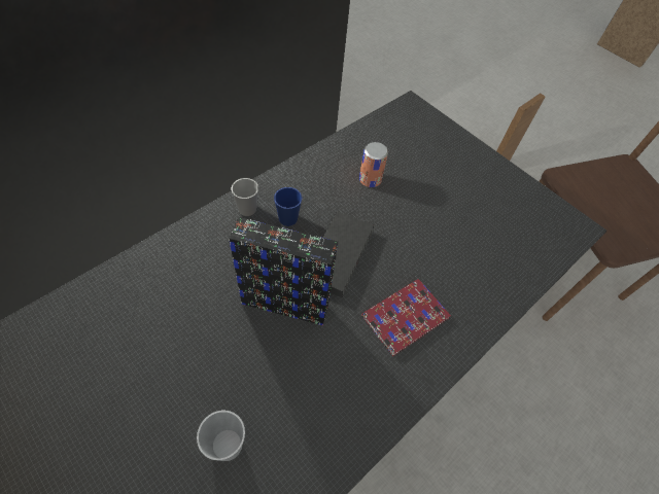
the box @ 283,270 observed depth (centimetres) ... 91.2
the surface at 342,184 depth estimate (centimetres) ... 133.1
additional distance the can @ 373,164 beyond the cup @ 220,435 (centimetres) ... 32.2
which farther the surface at 435,321 or the surface at 347,68 ... surface at 347,68
the surface at 287,70 observed depth (centimetres) ... 162.9
the surface at 400,388 observed depth (centimetres) ... 101.0
depth to the surface at 248,234 (centimetres) ... 87.4
the can @ 373,164 distance from the cup @ 220,435 (centimetres) ... 76.8
